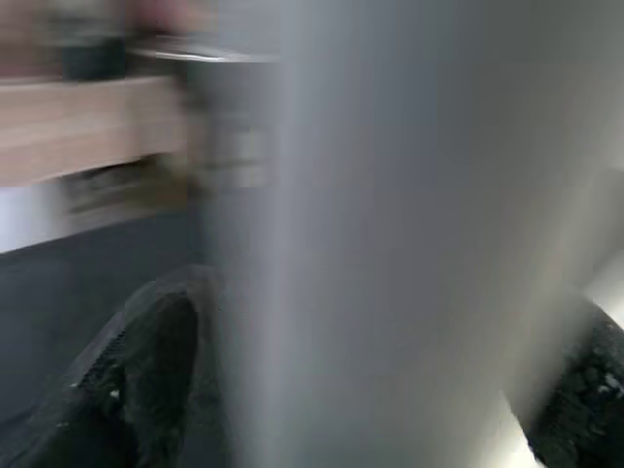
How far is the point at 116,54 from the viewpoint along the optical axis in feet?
2.601

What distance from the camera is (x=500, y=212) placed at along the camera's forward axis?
0.163ft

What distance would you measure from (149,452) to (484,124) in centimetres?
6.9

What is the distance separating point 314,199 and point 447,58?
25 mm

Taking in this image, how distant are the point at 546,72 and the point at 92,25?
3.079ft

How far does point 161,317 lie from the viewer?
68 mm

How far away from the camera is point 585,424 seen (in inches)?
2.42

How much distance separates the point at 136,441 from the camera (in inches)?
2.41

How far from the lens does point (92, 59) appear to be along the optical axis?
78.0 centimetres

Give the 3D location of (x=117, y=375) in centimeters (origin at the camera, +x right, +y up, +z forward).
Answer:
(-3.0, -2.2, 6.0)

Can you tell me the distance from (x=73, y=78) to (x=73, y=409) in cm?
90.8

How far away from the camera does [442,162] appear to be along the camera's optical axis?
4.8 centimetres

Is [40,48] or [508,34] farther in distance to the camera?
[40,48]

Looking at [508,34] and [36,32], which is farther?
[36,32]

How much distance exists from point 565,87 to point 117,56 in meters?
0.925

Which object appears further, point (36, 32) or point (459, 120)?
point (36, 32)

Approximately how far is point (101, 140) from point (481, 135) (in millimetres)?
919

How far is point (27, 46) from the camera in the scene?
742mm

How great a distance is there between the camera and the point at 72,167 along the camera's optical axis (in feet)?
2.656

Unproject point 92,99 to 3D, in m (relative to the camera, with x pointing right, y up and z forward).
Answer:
(-0.445, 0.265, 0.794)

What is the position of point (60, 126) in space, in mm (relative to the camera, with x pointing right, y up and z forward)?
(-502, 209, 784)
